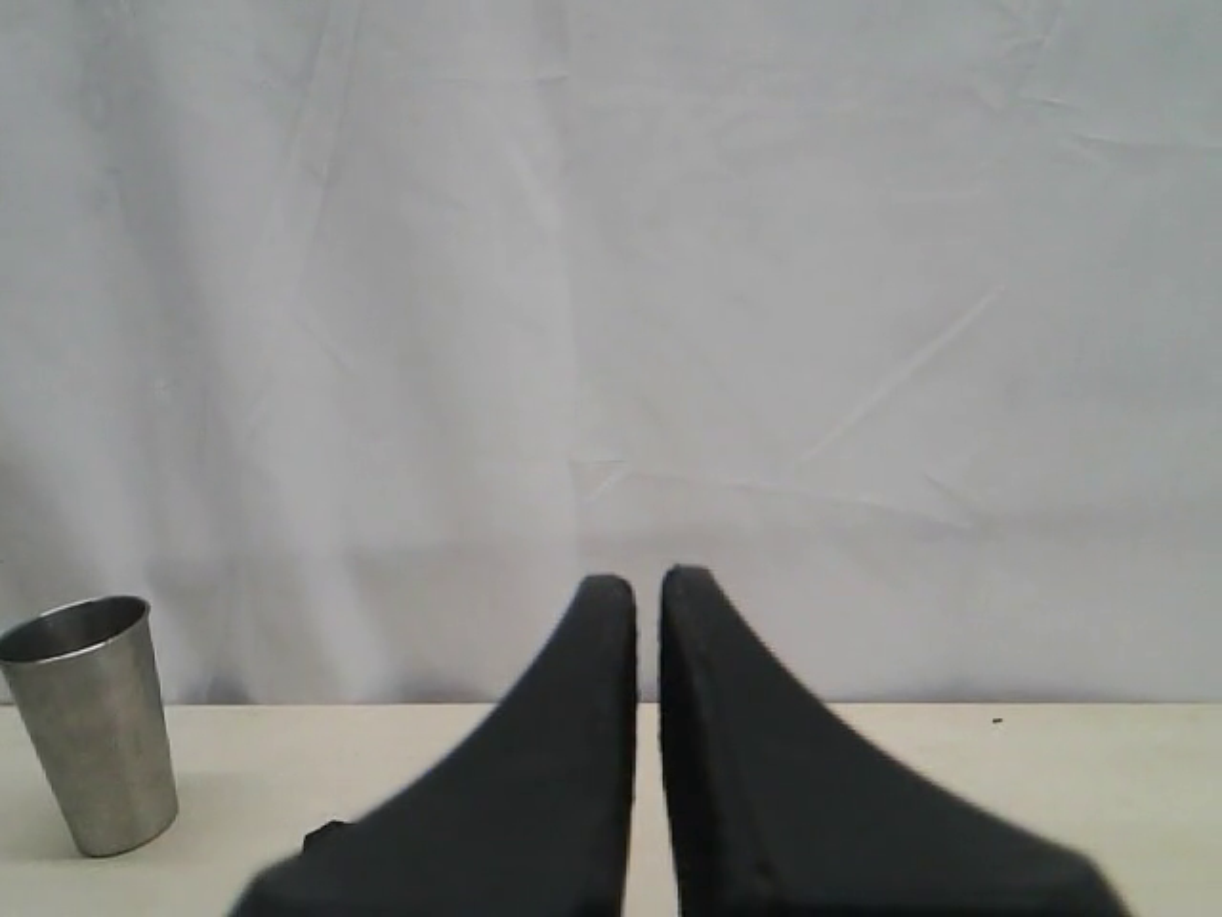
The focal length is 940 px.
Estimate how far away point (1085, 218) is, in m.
0.589
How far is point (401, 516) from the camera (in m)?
0.711
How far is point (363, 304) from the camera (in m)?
0.671
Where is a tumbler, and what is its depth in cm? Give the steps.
Pixel: (84, 721)
Edge pixels: (70, 606), (107, 856)
Apparent size = sqrt((107 - 70)^2 + (856 - 606)^2) = 253 px
True size ≈ 16.1 cm
Depth = focal length * true size / apparent size = 940 * 16.1 / 253 = 59.8 cm
